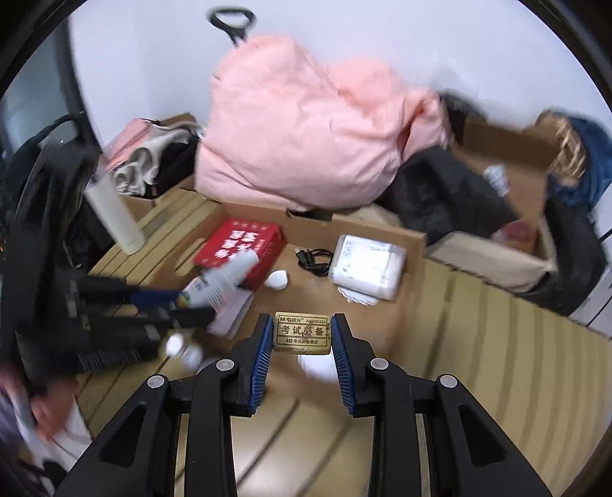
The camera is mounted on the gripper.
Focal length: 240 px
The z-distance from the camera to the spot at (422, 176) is 12.6 inches.
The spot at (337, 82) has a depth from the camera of 19.9 inches.
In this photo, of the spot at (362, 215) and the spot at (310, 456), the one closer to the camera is the spot at (310, 456).
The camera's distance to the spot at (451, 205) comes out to 11.3 inches.
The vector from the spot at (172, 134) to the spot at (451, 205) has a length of 31.3 inches.
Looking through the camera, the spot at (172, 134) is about 24.1 inches away.
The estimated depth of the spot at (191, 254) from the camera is 13.3 inches.
